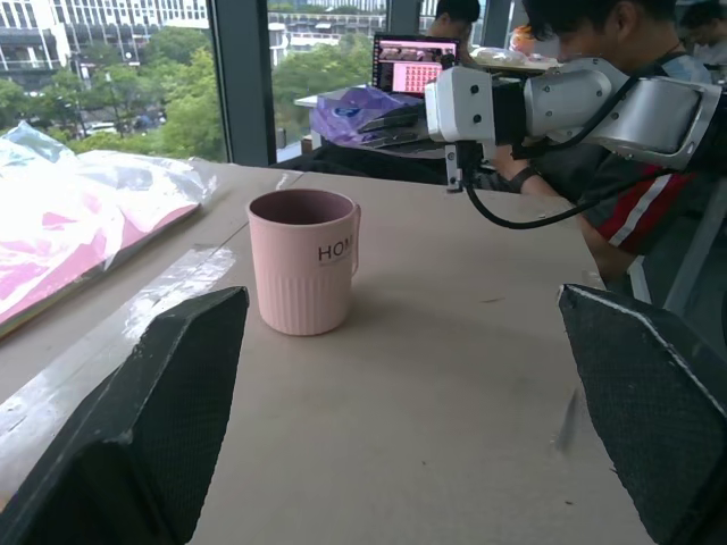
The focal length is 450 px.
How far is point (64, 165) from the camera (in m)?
0.58
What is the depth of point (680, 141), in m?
0.31
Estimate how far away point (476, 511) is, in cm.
23.9
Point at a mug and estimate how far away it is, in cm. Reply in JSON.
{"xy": [303, 229], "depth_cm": 31.4}
